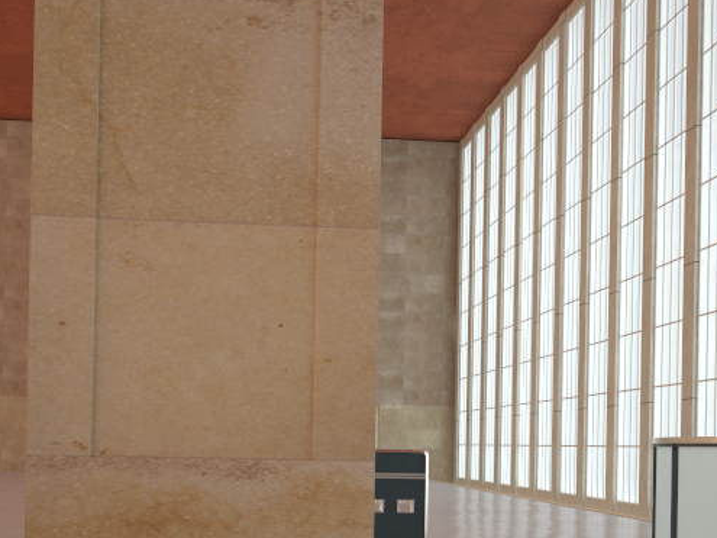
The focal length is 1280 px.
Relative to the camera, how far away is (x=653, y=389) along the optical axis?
117 ft

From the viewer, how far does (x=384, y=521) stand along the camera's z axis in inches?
682

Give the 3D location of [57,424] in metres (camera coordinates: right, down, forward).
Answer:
(-2.60, 1.34, 11.03)

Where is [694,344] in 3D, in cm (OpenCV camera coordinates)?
(860, 192, 3264)

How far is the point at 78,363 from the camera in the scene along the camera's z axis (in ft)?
36.5

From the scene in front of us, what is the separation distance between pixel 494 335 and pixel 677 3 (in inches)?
943

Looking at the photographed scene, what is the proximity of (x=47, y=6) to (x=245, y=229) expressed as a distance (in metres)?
2.54

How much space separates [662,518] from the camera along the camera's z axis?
56.0ft

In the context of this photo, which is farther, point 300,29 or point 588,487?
point 588,487

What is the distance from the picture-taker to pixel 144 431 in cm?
1113

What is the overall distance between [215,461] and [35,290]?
83.7 inches

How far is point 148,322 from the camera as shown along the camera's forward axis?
1126 cm

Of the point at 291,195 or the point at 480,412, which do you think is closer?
the point at 291,195

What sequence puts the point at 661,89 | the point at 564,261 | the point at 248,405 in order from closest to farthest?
1. the point at 248,405
2. the point at 661,89
3. the point at 564,261

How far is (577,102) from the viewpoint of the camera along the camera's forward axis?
4564cm

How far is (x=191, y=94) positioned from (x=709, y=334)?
75.8 ft

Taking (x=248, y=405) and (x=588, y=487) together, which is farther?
(x=588, y=487)

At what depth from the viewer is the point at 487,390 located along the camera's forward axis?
58.5m

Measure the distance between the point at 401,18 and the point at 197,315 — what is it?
127 ft

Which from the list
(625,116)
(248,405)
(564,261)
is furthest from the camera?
(564,261)

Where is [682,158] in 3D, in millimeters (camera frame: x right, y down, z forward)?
(8666, -2905, 34691)

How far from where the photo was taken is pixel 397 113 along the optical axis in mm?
62270

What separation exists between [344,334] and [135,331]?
1.82 metres
